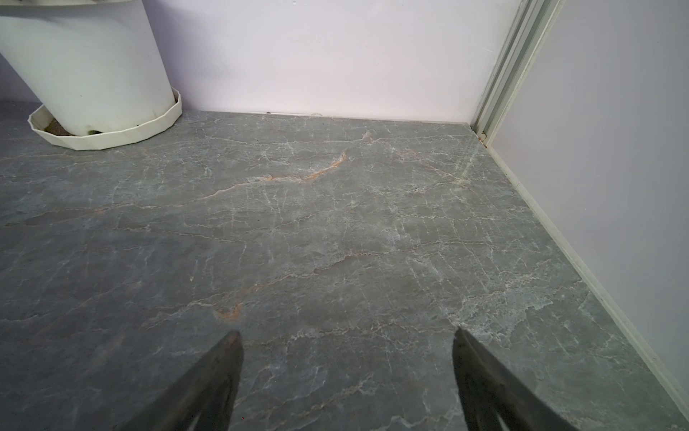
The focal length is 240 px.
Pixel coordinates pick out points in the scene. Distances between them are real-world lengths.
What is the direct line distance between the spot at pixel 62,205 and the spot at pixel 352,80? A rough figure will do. 40 centimetres
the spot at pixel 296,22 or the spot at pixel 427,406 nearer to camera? The spot at pixel 427,406
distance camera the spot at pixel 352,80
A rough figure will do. 41 centimetres
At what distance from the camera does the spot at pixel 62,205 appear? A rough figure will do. 25 centimetres
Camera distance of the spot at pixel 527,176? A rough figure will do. 35 centimetres
